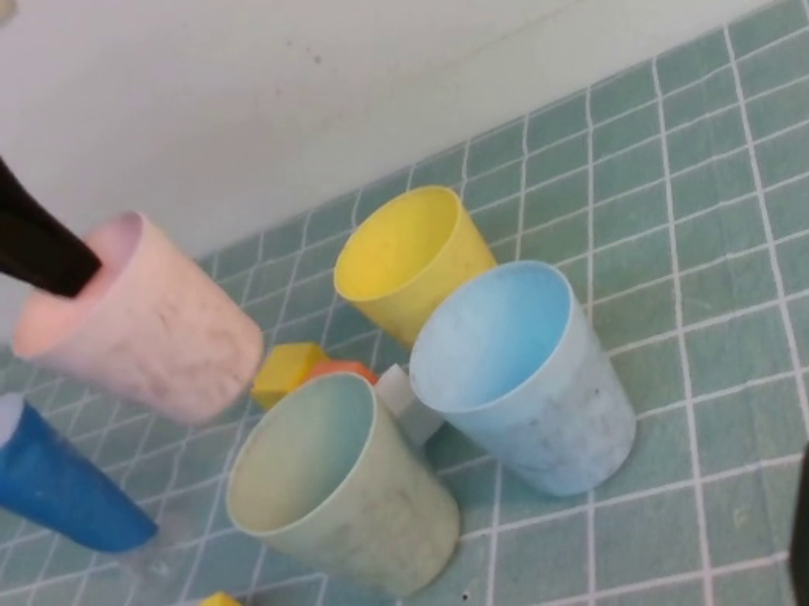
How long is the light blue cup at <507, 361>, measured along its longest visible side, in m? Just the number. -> 0.105
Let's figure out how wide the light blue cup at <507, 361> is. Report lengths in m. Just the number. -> 0.070
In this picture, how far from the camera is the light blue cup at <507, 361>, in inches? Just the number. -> 17.3
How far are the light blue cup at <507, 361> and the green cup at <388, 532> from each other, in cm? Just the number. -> 9.4
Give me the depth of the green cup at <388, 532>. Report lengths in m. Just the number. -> 0.398
